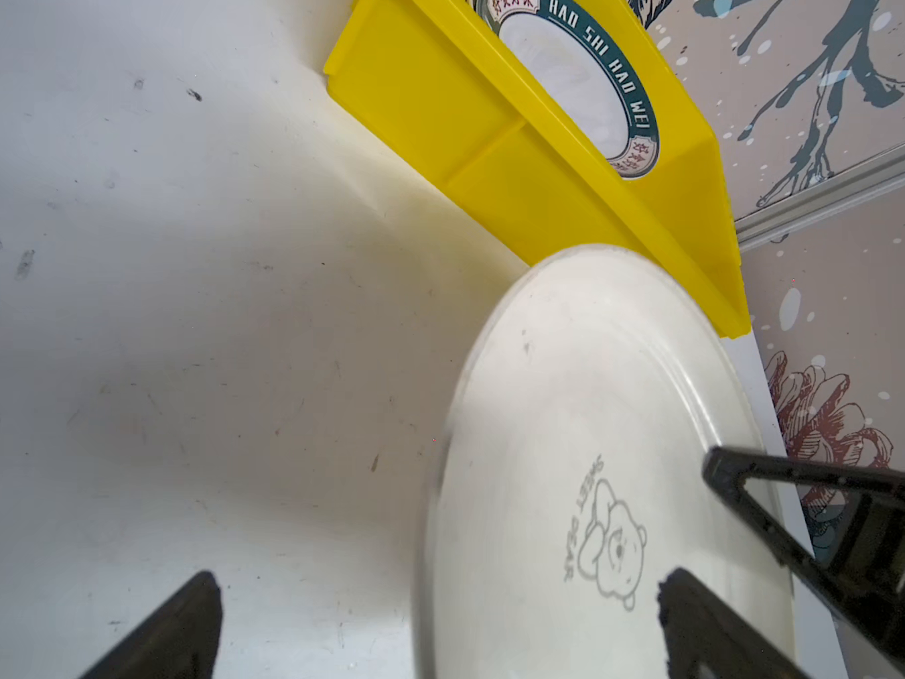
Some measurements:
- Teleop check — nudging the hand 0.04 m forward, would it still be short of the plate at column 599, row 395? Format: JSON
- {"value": true}
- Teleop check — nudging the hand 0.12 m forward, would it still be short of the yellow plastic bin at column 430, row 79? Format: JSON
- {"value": true}
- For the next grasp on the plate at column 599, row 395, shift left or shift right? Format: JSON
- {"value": "right"}
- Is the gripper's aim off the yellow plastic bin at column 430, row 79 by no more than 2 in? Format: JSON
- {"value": false}
